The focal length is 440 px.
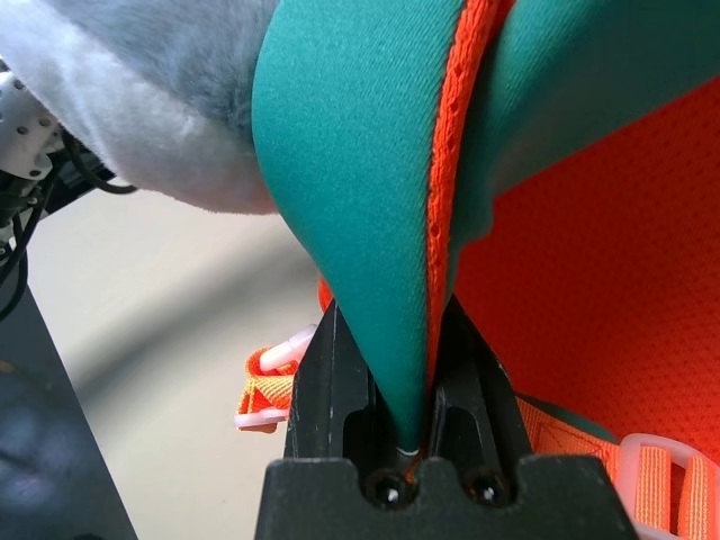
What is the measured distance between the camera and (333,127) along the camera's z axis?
73 millimetres

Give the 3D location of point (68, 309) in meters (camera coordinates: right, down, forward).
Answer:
(-0.308, 0.044, 0.472)

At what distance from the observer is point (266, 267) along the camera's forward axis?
43.0 centimetres

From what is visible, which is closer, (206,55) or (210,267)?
(206,55)

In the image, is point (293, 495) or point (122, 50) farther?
point (122, 50)

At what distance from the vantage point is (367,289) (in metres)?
0.080

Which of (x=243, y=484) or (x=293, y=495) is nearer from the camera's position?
(x=293, y=495)

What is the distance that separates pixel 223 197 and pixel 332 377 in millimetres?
57

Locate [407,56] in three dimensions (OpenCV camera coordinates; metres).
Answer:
(0.008, -0.031, 0.064)

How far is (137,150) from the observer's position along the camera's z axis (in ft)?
0.330

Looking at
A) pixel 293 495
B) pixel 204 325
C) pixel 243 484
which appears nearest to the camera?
pixel 293 495

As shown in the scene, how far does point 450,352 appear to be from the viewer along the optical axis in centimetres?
8.7

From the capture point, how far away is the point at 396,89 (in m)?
0.066

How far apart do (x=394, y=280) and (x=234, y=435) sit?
259mm

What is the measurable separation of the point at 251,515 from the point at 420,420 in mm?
211

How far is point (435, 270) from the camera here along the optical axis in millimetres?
73

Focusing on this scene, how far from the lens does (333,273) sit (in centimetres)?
8.5

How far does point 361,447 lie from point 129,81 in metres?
0.087

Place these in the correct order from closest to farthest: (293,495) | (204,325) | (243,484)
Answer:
(293,495) < (243,484) < (204,325)

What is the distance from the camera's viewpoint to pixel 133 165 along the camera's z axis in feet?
0.343

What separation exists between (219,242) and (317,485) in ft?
1.494

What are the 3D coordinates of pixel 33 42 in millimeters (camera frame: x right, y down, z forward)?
(-68, -48, 92)
